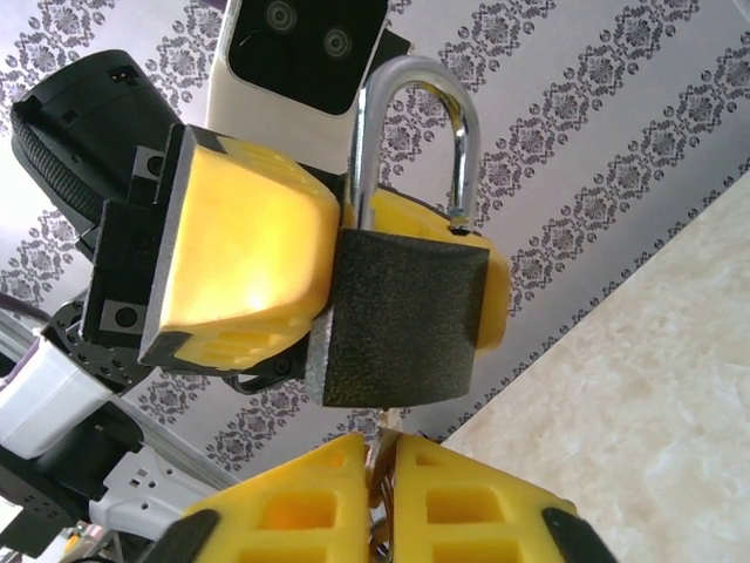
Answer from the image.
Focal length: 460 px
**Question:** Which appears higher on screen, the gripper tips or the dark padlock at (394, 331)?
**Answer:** the dark padlock at (394, 331)

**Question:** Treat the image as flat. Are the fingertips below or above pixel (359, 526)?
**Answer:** above

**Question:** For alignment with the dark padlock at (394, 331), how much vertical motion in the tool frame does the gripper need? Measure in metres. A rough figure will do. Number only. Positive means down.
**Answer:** -0.03

